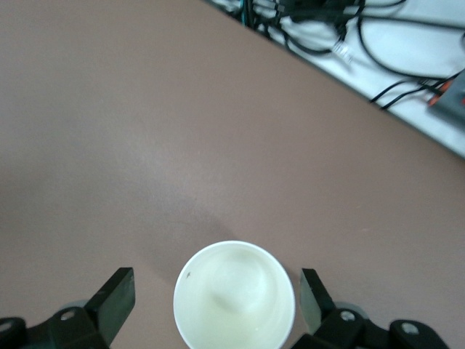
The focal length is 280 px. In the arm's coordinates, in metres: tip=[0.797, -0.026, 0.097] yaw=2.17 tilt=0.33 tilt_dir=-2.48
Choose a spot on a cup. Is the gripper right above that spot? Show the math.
Cup: at (234, 298)
Where the gripper would land: (227, 270)
Offset right in the image ≈ 0.006 m
Offset up in the image ≈ -0.025 m
Image right, in the arm's axes = (cos(yaw), sin(yaw)) = (cos(2.17), sin(2.17)) = (-0.564, 0.826)
Image up, in the arm's axes = (-sin(yaw), cos(yaw)) = (-0.826, -0.564)
Move = offset right × image right + offset up × image up = 0.006 × (-0.564, 0.826) + (-0.025) × (-0.826, -0.564) = (0.017, 0.019) m
New position = tip + move = (0.797, -0.026) + (0.017, 0.019) = (0.814, -0.007) m
Length of the move = √(0.017² + 0.019²) = 0.025 m
Lined up (within 0.02 m)? 0.025 ≥ 0.02, so no
